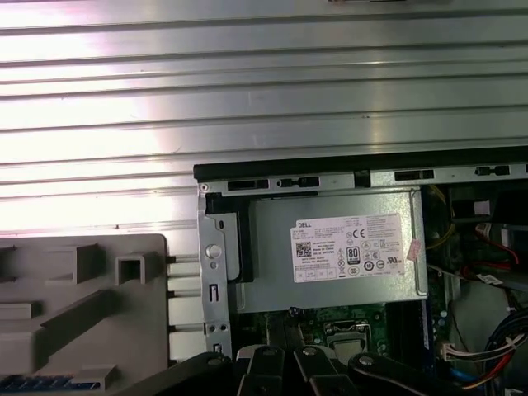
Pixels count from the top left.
Query: How much length does the grey power supply located at (330, 248) have?
1) 10.8 centimetres 2) 17.3 centimetres
Result: 1
Query: How broad is the grey power supply located at (330, 248)?
1) 15.5 centimetres 2) 7.6 centimetres
Result: 2
Query: When you look at this photo, can you tell me which of the two, the grey tray located at (83, 289) or the grey power supply located at (330, 248), is positioned farther away from the camera that took it?
1) the grey tray 2) the grey power supply
Result: 1
Query: depth from camera for the thin blue strip located at (49, 384)
1) 21.2 centimetres 2) 35.2 centimetres 3) 12.7 centimetres
Result: 2
